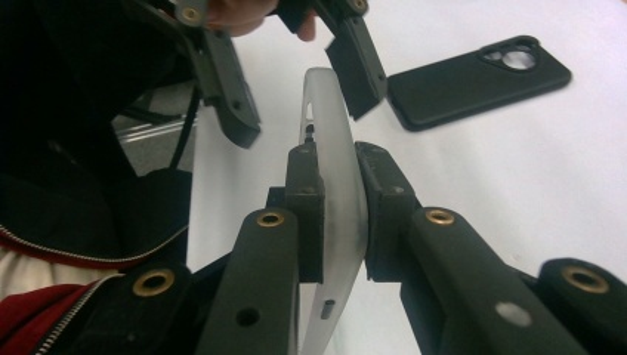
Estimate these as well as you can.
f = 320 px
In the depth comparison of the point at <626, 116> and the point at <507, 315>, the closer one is the point at <507, 315>.
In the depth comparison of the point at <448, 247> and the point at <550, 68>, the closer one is the point at <448, 247>.
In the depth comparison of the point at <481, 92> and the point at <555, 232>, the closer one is the point at <555, 232>.
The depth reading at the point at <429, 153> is 28.7cm.
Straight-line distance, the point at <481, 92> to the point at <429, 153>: 8.4cm.
